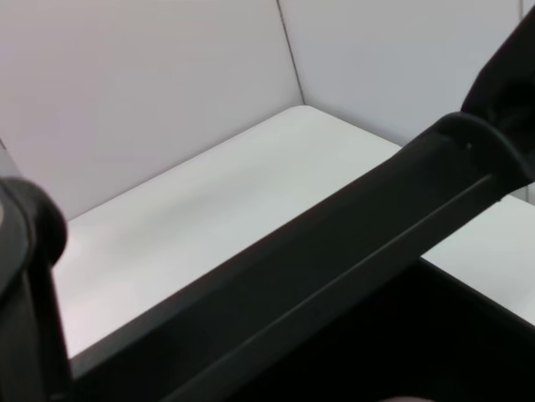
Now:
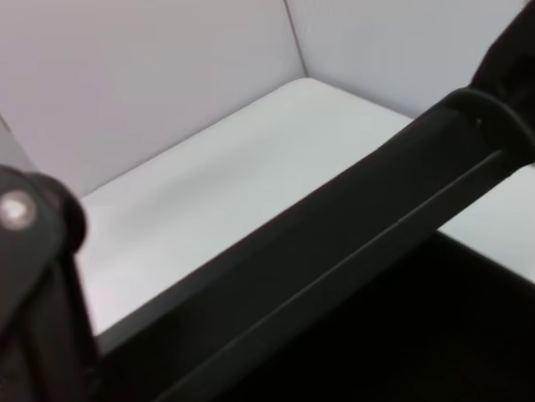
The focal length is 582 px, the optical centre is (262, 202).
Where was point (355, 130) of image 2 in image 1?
[350, 157]
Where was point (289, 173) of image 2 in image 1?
[283, 198]
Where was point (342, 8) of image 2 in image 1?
[340, 38]
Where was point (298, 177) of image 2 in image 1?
[291, 202]
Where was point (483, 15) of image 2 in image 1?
[479, 48]
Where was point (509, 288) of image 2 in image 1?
[500, 319]
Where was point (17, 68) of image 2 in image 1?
[15, 85]
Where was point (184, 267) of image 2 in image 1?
[174, 289]
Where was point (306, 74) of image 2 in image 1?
[303, 102]
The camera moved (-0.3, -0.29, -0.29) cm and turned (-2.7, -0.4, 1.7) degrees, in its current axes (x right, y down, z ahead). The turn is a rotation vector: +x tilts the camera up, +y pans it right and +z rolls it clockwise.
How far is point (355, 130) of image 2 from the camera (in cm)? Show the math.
Same point in image 1: (350, 157)
Lens distortion: small
Without the rotation = (350, 157) rotated by (2.7, 0.4, -1.7) degrees = (353, 127)
Parallax in y = 127 − 130 = -3 px, too small to triangulate
Depth ≈ 71.6 cm
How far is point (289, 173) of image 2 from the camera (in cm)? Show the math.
Same point in image 1: (283, 198)
Lens distortion: small
Without the rotation = (283, 198) rotated by (2.7, 0.4, -1.7) degrees = (287, 170)
Parallax in y = 170 − 173 = -3 px, too small to triangulate
Depth ≈ 69.1 cm
